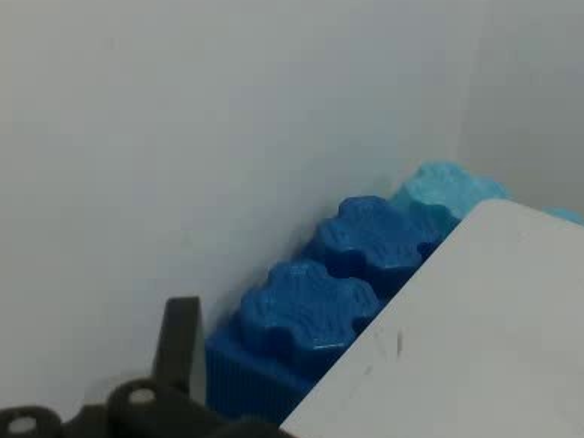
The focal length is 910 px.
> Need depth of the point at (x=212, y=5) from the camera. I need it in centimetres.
~68.3 cm
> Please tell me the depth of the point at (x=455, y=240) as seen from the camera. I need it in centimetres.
~89.6 cm
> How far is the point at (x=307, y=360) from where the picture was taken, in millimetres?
~794 mm
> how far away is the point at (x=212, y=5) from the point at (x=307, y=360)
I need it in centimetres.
~31.4 cm
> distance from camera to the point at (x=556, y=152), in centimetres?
~128.3 cm
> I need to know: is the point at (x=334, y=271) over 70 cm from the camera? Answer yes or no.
yes
